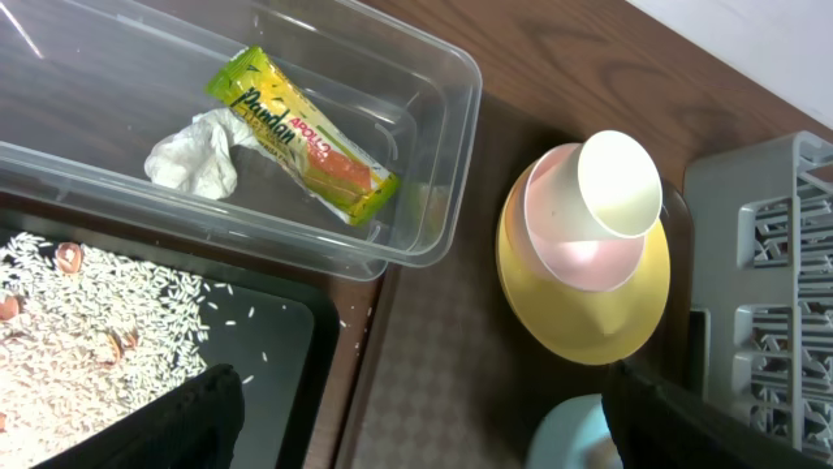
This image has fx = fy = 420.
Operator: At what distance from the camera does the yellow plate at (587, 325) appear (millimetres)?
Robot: 368 millimetres
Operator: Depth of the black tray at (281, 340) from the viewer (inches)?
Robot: 11.2 inches
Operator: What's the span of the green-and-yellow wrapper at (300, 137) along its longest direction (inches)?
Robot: 5.3 inches
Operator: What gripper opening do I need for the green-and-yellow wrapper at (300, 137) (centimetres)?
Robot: 4.4 centimetres
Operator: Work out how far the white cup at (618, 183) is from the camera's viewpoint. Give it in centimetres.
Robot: 30.6 centimetres
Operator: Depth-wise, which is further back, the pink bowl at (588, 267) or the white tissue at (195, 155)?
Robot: the pink bowl
